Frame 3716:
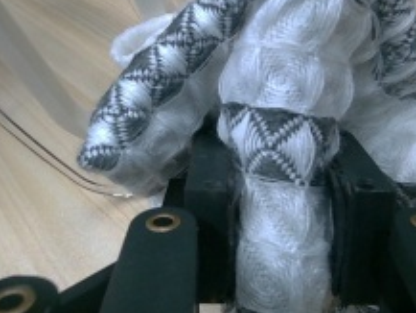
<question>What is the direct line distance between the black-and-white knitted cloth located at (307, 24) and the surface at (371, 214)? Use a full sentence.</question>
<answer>Measured point to point, the black-and-white knitted cloth located at (307, 24) and the surface at (371, 214) are 3.5 centimetres apart.</answer>
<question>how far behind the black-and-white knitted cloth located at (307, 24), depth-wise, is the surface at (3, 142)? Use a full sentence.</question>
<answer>The camera's distance to the surface at (3, 142) is greater than its distance to the black-and-white knitted cloth located at (307, 24) by 12.8 centimetres.</answer>
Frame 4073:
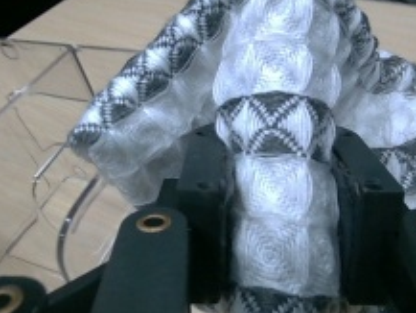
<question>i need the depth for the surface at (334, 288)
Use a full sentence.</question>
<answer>The surface at (334, 288) has a depth from the camera of 7.8 centimetres.</answer>
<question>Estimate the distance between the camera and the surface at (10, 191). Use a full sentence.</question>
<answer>The surface at (10, 191) has a depth from the camera of 38.6 centimetres.</answer>
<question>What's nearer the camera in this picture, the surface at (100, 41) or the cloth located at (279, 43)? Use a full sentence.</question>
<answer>Between the surface at (100, 41) and the cloth located at (279, 43), the one that comes first in depth is the cloth located at (279, 43).</answer>
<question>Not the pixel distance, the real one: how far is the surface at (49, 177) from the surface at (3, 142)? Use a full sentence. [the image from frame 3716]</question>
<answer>distance from the surface at (49, 177) to the surface at (3, 142) is roughly 3.7 centimetres</answer>
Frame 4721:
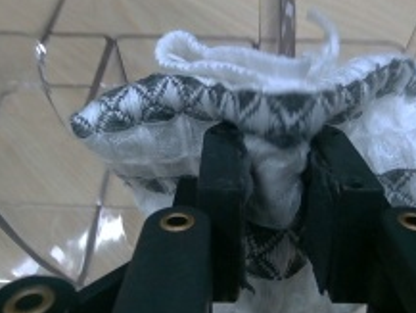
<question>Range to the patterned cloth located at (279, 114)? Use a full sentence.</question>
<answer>The distance from the camera to the patterned cloth located at (279, 114) is 8.5 centimetres.</answer>
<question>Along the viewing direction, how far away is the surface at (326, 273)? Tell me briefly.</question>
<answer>The camera depth at the surface at (326, 273) is 7.6 centimetres.</answer>
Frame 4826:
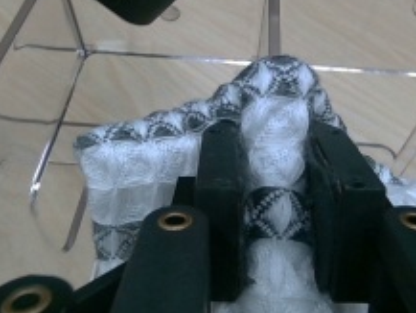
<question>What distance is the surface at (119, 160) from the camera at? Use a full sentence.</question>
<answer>The camera sees the surface at (119, 160) at a depth of 9.3 centimetres.</answer>
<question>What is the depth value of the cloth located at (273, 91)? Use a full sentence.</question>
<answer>Seen from the camera, the cloth located at (273, 91) lies at a depth of 9.1 centimetres.</answer>
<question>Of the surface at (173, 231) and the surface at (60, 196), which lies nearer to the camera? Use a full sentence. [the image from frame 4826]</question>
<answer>Of the surface at (173, 231) and the surface at (60, 196), the lower depth value goes to the surface at (173, 231).</answer>
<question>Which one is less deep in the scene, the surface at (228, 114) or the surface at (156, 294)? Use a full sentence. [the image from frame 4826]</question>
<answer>Of the surface at (228, 114) and the surface at (156, 294), the shallower in depth is the surface at (156, 294).</answer>
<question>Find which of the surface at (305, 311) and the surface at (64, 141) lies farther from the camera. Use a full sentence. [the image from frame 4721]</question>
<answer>Ranking the surface at (305, 311) and the surface at (64, 141) by depth, the farther comes out as the surface at (64, 141).</answer>
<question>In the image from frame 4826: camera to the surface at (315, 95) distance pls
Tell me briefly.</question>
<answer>The camera depth at the surface at (315, 95) is 9.4 centimetres.</answer>
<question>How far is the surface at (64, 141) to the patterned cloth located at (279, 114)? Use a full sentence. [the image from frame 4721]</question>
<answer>As the crow flies, the surface at (64, 141) to the patterned cloth located at (279, 114) is 18.3 centimetres.</answer>
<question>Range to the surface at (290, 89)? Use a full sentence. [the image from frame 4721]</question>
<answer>The surface at (290, 89) appears at a camera distance of 8.6 centimetres.</answer>
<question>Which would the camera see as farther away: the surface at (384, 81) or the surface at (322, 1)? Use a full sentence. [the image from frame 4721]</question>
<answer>Between the surface at (384, 81) and the surface at (322, 1), the object deeper in the scene is the surface at (322, 1).</answer>
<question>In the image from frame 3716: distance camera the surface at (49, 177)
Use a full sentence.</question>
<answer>In camera coordinates, the surface at (49, 177) has a depth of 18.1 centimetres.</answer>
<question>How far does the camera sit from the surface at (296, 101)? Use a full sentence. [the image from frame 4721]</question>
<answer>The surface at (296, 101) lies at roughly 8.5 centimetres from the camera.</answer>
